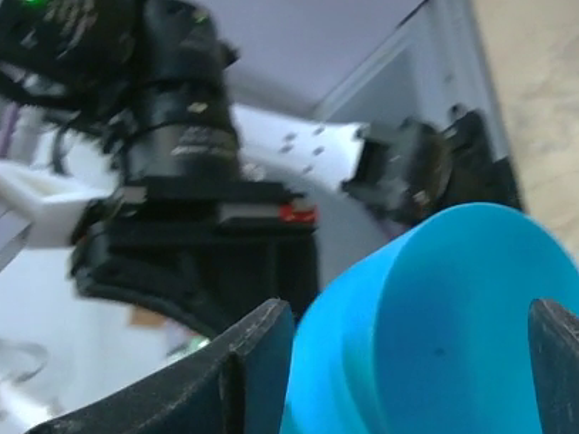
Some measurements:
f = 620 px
- farther target (point (123, 292), point (441, 101)): point (441, 101)
- nearest to cam (point (252, 22)|point (63, 87)): point (63, 87)
- additional distance point (335, 224) beyond point (87, 27): 20.0 inches
- point (3, 302) camera distance: 104.7 inches
- Euclidean distance point (123, 292) to point (335, 224): 20.3 inches
